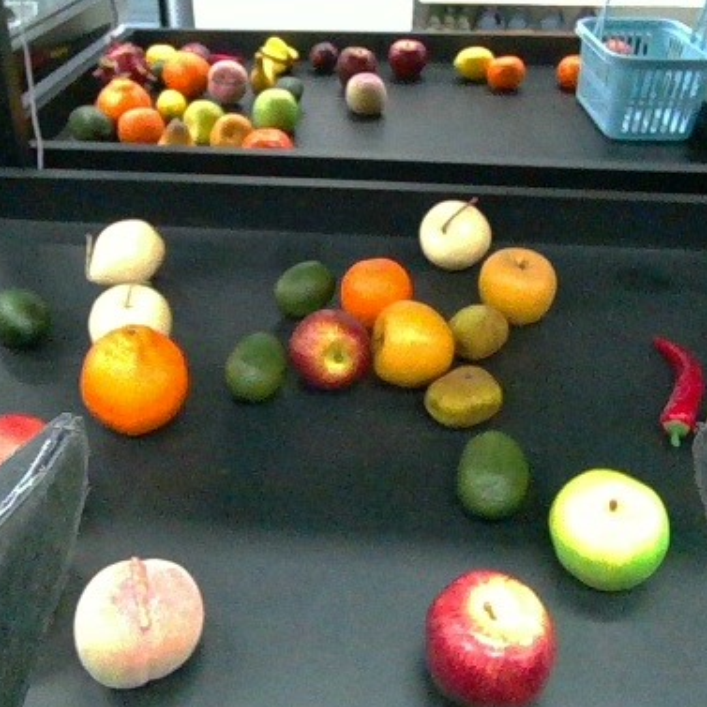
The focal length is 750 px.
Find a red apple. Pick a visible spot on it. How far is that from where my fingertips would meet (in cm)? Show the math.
Where the fingertips would meet: at (383, 444), depth ≈ 10.0 cm
Red apple: at (488, 640), depth ≈ 45.4 cm
Ahead = object depth - fingertip depth = 45.4 - 10.0 = 35.4 cm
Right of the fingertips ≈ 9.2 cm
Down from the fingertips ≈ 20.0 cm
Total distance = √(ahead² + right² + down²) = √(35.4² + 9.2² + 20.0²) = 41.7 cm
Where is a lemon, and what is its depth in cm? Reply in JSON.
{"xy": [475, 64], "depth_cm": 164.8}
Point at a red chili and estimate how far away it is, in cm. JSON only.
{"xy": [679, 383], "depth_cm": 73.1}
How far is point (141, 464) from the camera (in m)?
0.668
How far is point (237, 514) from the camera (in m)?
0.620
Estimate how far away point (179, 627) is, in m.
0.479
